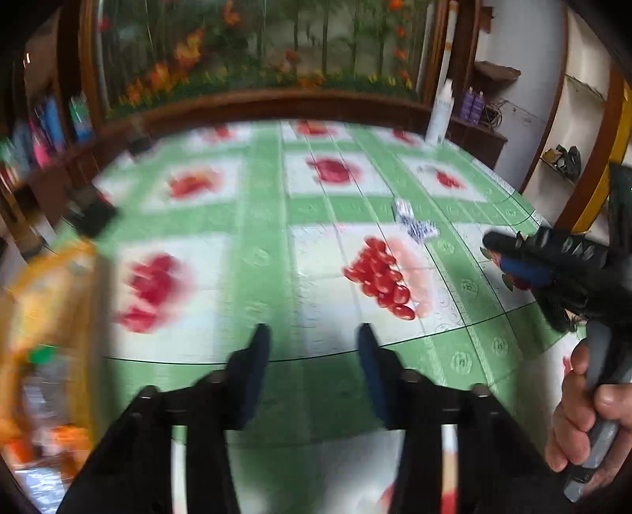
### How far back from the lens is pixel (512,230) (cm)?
28.9

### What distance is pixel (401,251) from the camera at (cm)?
23.5

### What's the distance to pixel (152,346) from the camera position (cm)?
15.3

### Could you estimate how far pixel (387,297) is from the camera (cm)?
19.6

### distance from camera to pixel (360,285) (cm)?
20.3

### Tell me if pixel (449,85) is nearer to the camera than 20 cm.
no

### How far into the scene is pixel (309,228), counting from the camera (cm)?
24.9

